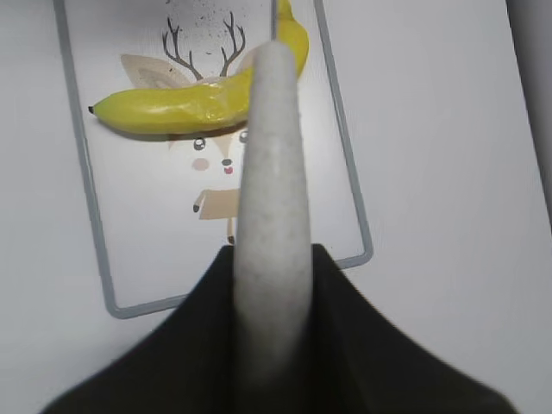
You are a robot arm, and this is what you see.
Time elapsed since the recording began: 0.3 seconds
the depth at the spot at 272,190?
92 mm

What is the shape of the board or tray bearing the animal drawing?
It is rectangular with rounded corners.

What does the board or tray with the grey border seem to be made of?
It seems to be made of plastic.

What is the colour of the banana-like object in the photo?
Yellow

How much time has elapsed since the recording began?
The elapsed time is 0.3 seconds.

